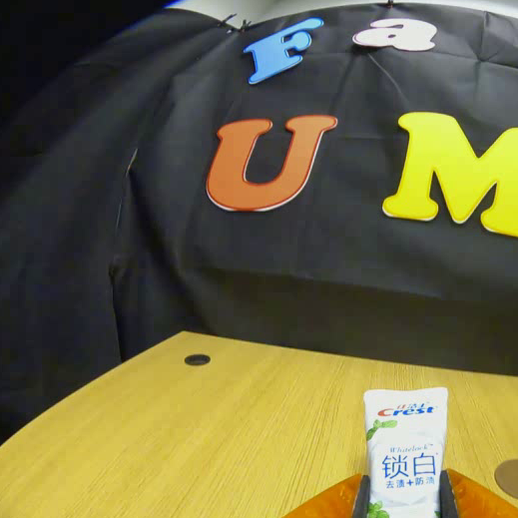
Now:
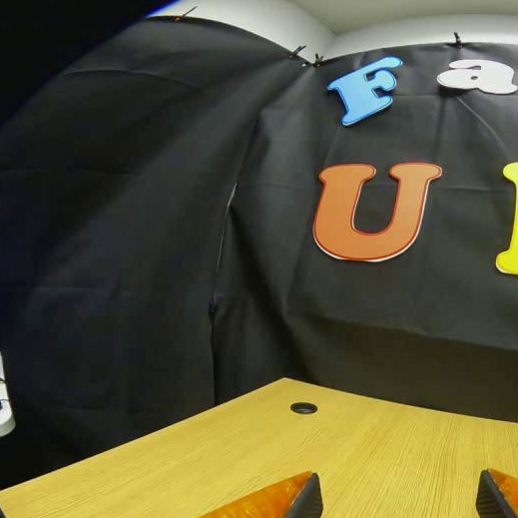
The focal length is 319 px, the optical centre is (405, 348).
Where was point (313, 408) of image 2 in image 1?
[206, 359]
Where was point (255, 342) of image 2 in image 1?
[153, 300]
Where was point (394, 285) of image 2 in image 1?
[282, 233]
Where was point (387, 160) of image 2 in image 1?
[285, 114]
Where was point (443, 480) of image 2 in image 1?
[321, 423]
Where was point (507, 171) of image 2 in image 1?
[402, 120]
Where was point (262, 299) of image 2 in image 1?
[159, 257]
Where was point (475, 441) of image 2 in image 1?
[363, 384]
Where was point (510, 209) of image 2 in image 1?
[401, 155]
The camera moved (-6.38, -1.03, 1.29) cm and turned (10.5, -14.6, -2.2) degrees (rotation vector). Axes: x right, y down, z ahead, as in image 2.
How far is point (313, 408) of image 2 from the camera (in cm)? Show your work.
Same point in image 1: (206, 359)
Lens distortion: too large to triangulate
Depth ≈ 55.2 cm
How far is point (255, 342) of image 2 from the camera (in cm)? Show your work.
Same point in image 1: (153, 300)
Lens distortion: too large to triangulate
Depth ≈ 72.1 cm
